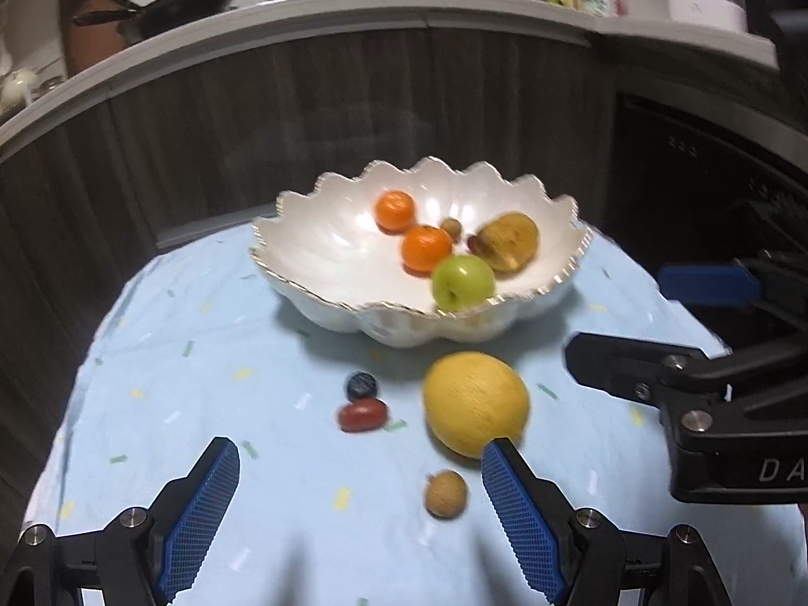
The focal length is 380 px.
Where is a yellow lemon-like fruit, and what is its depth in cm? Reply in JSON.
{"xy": [474, 400], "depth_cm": 17.1}
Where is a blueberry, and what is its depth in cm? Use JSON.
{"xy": [362, 386], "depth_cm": 23.6}
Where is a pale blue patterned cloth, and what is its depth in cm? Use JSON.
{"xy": [331, 602], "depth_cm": 14.5}
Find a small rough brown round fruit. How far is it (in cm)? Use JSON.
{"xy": [447, 488], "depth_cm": 16.8}
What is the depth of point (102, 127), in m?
0.50
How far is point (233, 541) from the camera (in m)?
0.17
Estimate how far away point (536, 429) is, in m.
0.20
